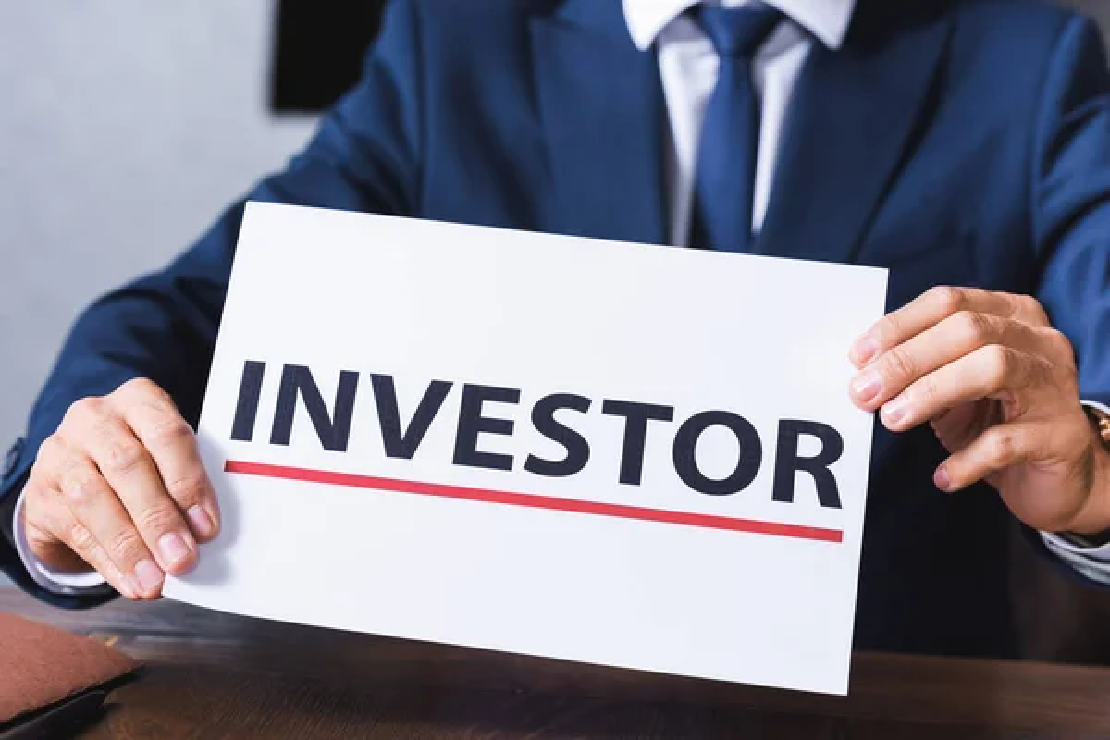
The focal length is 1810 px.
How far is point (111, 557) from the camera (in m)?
0.836
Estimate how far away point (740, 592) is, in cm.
79.1
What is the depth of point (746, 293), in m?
0.819
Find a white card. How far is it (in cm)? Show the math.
Position in the image: (542, 443)
Endpoints: (209, 398), (864, 493)
Size in pixels = √((864 − 209)² + (493 − 398)²) = 662 px
Actual size ≈ 29.5 cm
Distance = focal length × actual size ÷ size in pixels = 1810 × 29.5 ÷ 662 = 80.7 cm
